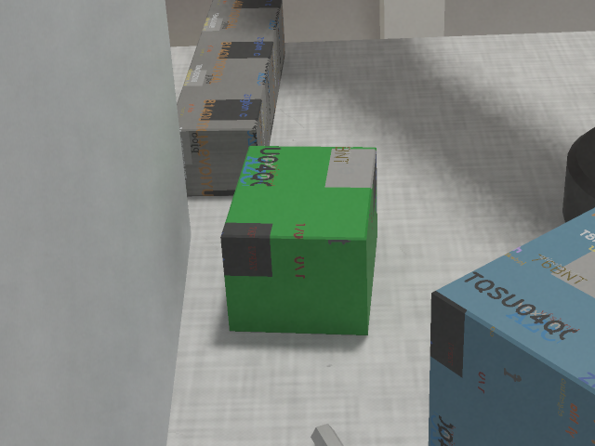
Measured in 3D, the distance from the point at (521, 183) to the box at (230, 92) is 16.1 cm.
For the box at (230, 92) versus the point at (574, 220), the deeper object is the box at (230, 92).
Relative to the camera, the point at (217, 237) sits at a depth of 55.5 cm.
Between the point at (531, 52) and the point at (521, 183), the one that comes first in depth is the point at (521, 183).
The distance from the camera to the point at (264, 254) is 46.5 cm.
Of the pair the point at (155, 272) and the point at (172, 137), the one farther out is the point at (172, 137).
Measured point to point, the point at (217, 237) and the point at (172, 137) are 7.4 cm apart.
distance from the point at (264, 254) to the point at (531, 52) is roughly 33.5 cm
